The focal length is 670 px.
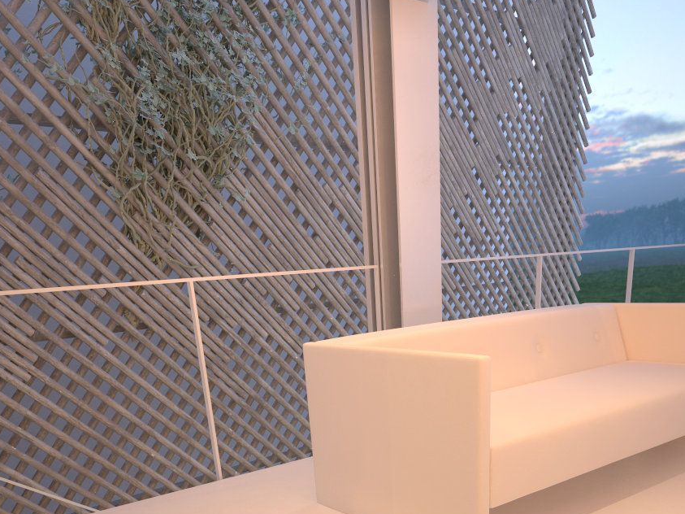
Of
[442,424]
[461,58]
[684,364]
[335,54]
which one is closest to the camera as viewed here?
[442,424]

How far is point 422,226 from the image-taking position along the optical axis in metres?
2.00

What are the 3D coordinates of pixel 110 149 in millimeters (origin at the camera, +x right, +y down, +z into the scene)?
(-925, -385, 3109)

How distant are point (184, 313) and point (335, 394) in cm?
204

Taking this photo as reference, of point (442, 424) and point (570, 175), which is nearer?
point (442, 424)

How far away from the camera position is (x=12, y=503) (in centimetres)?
396

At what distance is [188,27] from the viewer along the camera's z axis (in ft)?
11.1

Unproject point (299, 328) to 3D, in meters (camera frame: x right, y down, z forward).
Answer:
(-0.33, 0.51, 5.30)

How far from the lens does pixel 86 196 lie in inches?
176

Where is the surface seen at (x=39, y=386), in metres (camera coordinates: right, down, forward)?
(-1.84, 0.74, 4.15)

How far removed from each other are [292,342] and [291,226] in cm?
56

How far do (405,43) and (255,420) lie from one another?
2105mm

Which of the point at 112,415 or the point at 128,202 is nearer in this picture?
the point at 128,202

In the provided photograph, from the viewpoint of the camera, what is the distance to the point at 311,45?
394 cm

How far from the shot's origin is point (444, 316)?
4533 mm

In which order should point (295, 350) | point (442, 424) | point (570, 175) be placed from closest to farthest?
point (442, 424)
point (295, 350)
point (570, 175)

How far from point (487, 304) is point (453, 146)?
103 cm

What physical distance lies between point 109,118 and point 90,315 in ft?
2.47

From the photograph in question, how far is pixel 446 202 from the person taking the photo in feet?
15.0

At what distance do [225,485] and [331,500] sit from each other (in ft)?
1.18

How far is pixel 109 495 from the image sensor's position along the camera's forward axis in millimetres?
2945

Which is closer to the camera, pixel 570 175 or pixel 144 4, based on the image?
pixel 144 4

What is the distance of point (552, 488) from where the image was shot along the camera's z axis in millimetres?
1421
